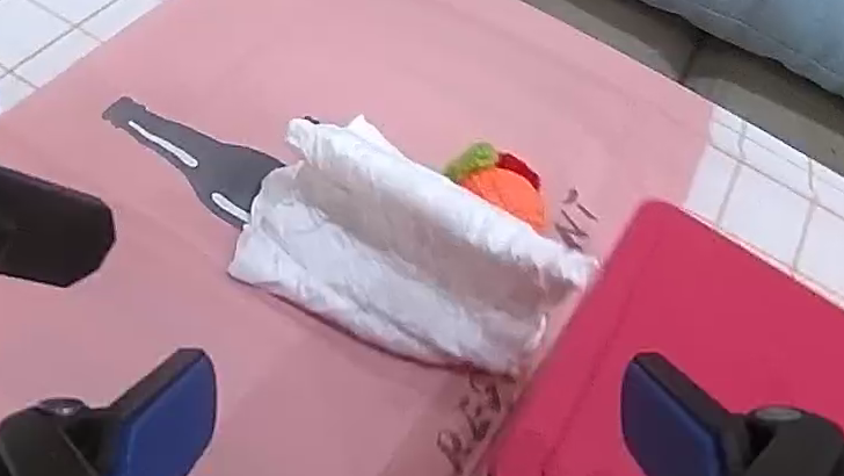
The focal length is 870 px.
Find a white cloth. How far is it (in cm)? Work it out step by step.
Position in the image: (361, 235)
Edges: (372, 343), (449, 180)
Span in pixels = √((449 − 372)² + (343 − 180)²) = 180 px
True span ≈ 6.8 cm
Distance = focal length × true span / span in pixels = 870 × 6.8 / 180 = 32.9 cm
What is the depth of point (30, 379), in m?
0.28
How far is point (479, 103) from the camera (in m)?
0.44
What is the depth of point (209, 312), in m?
0.32
